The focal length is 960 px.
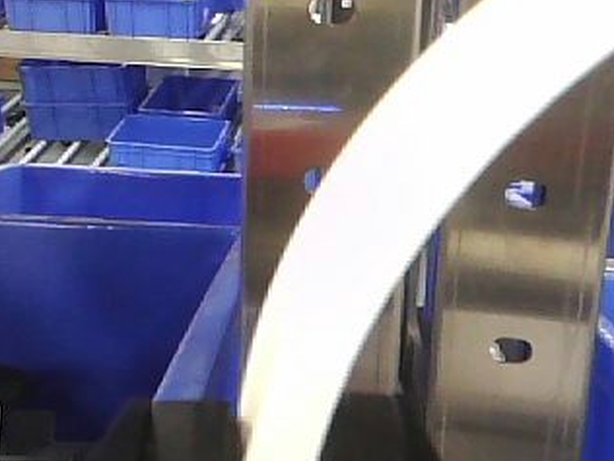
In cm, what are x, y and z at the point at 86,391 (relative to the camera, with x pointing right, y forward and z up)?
(-15.8, 68.8, -11.5)

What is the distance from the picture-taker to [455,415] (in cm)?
30.1

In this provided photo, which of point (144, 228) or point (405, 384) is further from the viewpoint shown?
point (144, 228)

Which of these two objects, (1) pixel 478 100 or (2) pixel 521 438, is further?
(2) pixel 521 438

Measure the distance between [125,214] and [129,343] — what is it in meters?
0.35

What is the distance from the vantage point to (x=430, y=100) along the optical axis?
94mm

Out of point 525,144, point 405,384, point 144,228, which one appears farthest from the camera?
point 144,228

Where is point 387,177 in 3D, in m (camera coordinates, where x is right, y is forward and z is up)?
(0.008, 0.096, 0.005)

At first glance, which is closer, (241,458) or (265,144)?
(241,458)

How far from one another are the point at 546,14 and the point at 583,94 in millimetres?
182

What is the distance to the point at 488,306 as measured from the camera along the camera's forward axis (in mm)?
288

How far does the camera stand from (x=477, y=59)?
9.3 cm

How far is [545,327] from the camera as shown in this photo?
290 mm

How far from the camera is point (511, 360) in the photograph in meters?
0.29

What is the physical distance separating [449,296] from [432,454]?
0.615 feet

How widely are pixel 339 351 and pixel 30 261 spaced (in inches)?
23.59

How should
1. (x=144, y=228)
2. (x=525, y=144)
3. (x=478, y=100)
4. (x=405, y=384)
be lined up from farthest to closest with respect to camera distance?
(x=144, y=228) → (x=405, y=384) → (x=525, y=144) → (x=478, y=100)

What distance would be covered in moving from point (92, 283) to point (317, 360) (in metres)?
0.59

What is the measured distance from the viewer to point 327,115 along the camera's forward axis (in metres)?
0.29

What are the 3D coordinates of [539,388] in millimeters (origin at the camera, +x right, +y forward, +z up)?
(69, 297, -47)

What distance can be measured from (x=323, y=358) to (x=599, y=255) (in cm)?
20.2

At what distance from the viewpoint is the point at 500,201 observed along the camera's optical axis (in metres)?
0.28

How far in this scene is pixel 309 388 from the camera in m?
0.10
